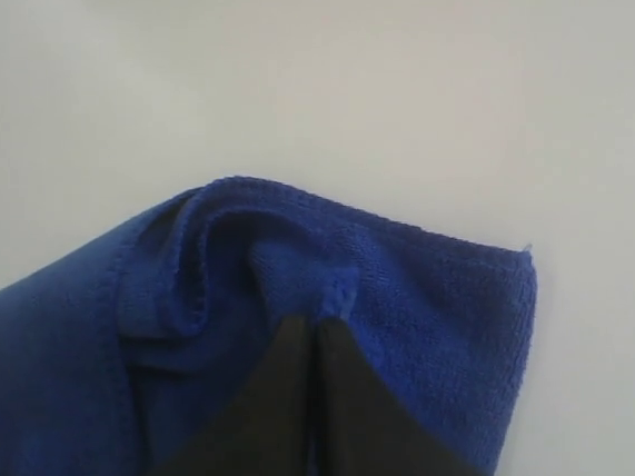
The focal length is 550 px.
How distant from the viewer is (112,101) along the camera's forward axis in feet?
0.81

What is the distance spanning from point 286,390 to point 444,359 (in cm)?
9.7

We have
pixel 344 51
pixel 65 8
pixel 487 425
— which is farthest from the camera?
pixel 65 8

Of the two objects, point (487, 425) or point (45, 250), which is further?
point (45, 250)

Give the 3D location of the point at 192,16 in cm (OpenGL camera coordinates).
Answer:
(-5.7, 10.1, -24.6)

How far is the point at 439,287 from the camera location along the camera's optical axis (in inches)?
7.02

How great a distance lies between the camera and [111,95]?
9.71 inches

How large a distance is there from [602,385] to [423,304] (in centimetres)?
5.9

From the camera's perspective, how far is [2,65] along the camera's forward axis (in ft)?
0.88

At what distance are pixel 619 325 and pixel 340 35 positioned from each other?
14.9cm

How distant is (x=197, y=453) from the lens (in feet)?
0.23

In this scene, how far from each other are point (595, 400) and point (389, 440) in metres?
0.13

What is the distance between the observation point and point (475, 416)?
0.17 metres

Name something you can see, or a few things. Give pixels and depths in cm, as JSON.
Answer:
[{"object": "blue towel", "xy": [436, 295], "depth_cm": 17.8}]

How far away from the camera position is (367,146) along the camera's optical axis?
0.691 ft

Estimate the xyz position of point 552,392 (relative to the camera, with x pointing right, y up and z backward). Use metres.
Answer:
(0.074, -0.048, -0.177)

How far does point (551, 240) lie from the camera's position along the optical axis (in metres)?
0.19

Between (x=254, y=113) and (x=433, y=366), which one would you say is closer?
(x=433, y=366)
